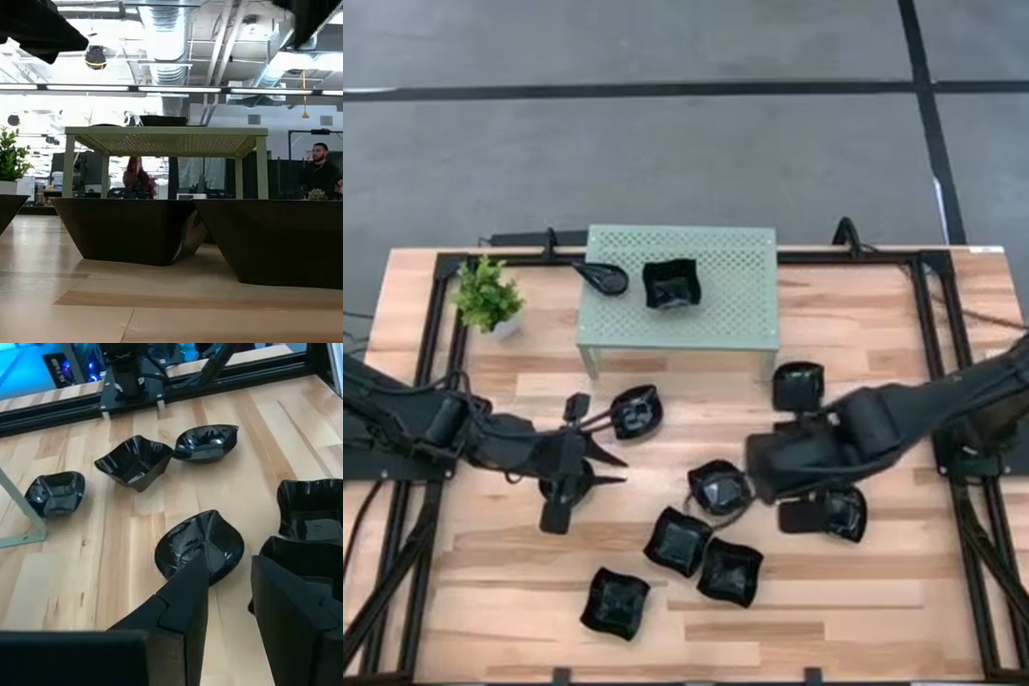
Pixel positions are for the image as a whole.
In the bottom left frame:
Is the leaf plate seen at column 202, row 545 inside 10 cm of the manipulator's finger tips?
No.
